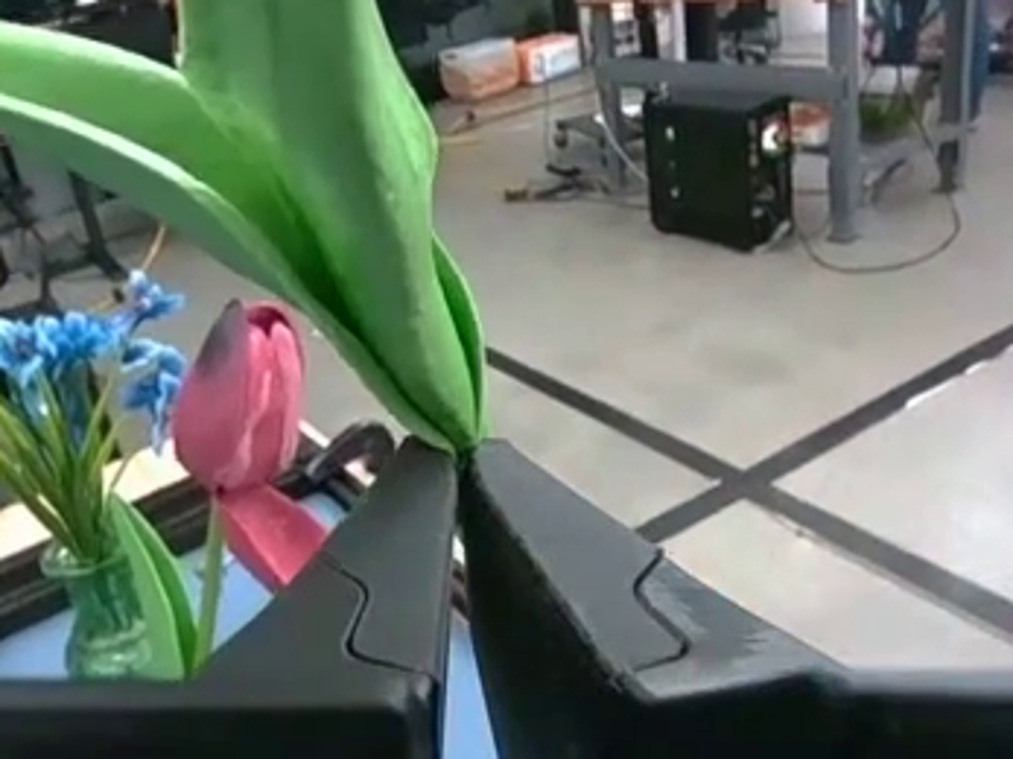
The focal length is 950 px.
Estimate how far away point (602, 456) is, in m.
2.291
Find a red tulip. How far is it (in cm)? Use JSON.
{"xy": [243, 389], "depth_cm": 22.5}
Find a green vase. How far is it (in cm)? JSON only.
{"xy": [106, 652], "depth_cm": 49.6}
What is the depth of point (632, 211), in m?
3.926
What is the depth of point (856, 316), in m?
2.684
